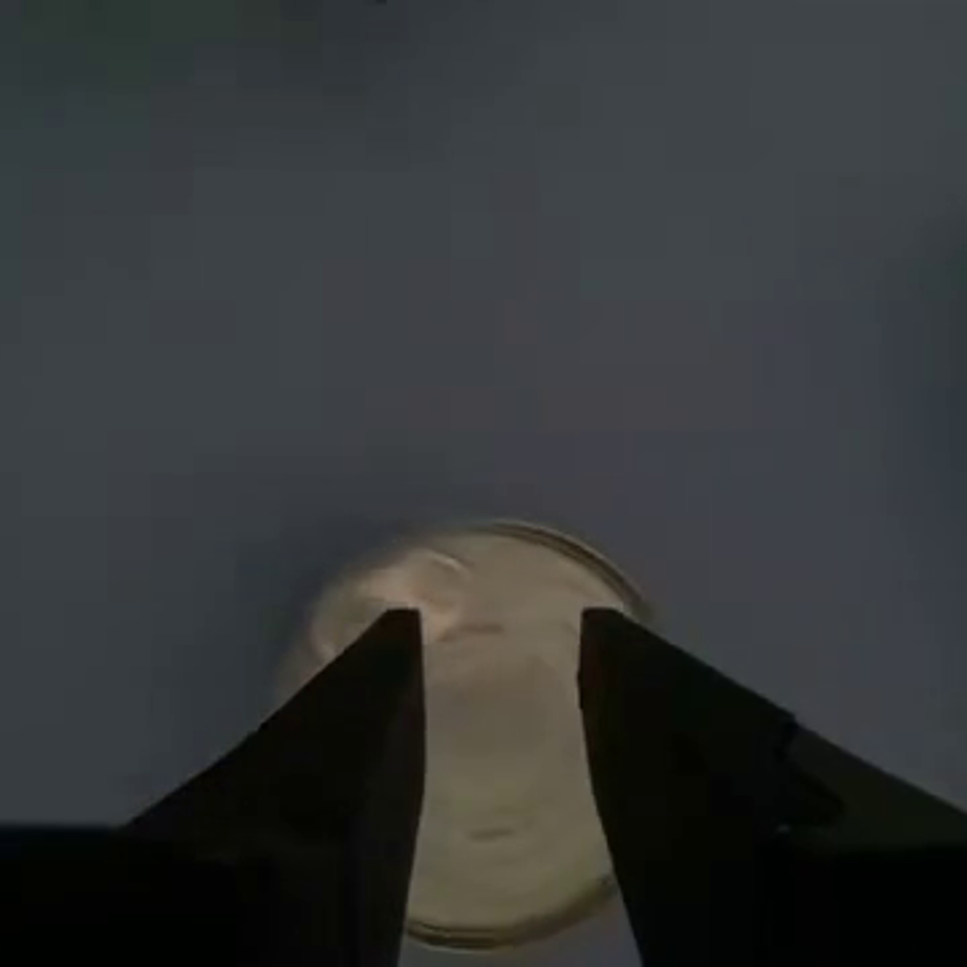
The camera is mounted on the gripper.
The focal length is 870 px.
Q: How far is the lid near (474, 605) from the end effector fingertips, in millimeters? No need to be exact. Leave out the unit.
A: 66
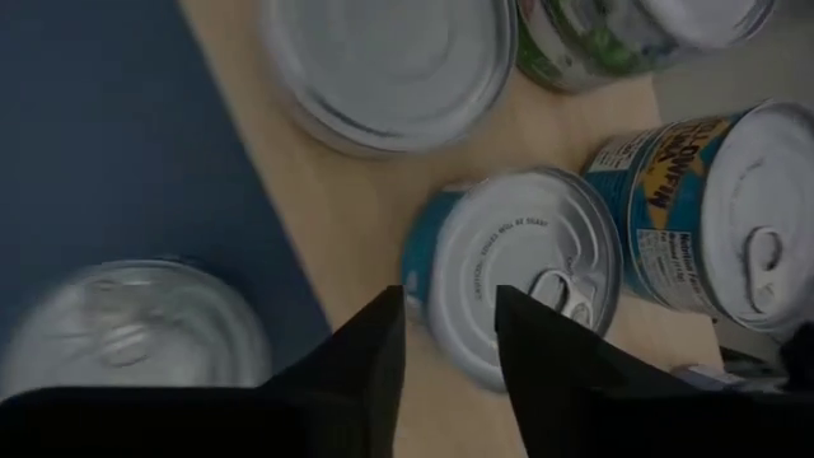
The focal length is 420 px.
Q: How far is the teal-sided tin near (509, 267) from the end effector fingertips, in millimeters? No need to be exact. Leave out the unit.
A: 42
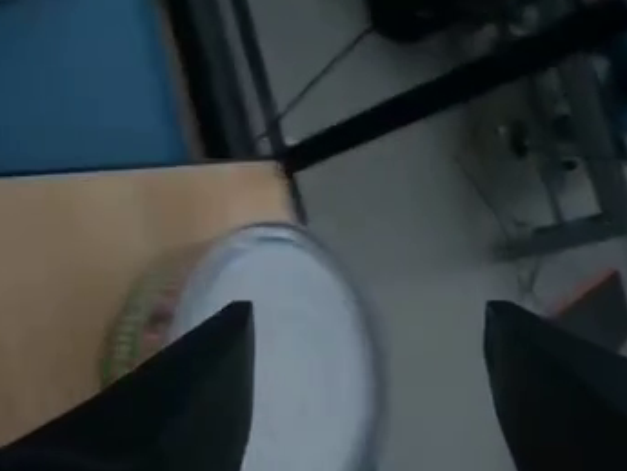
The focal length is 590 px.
Q: How far is the tin near (269, 346) from the end effector fingertips, in millimeters? No need to be exact. Leave out the unit.
A: 57
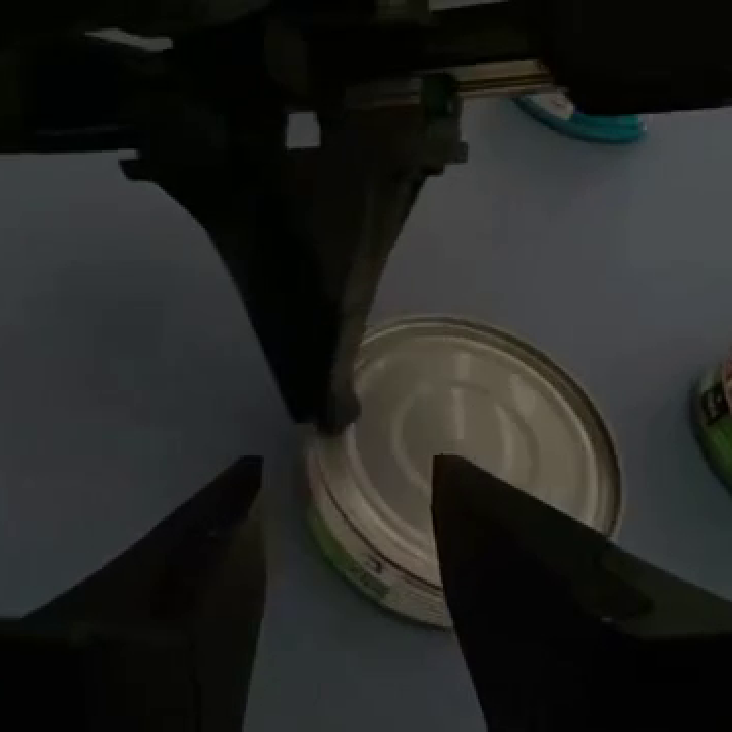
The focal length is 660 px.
Q: How far is the silver-lidded tin near (474, 438) from the end effector fingertips, in millimeters? No need to be exact. Leave out the unit.
A: 77
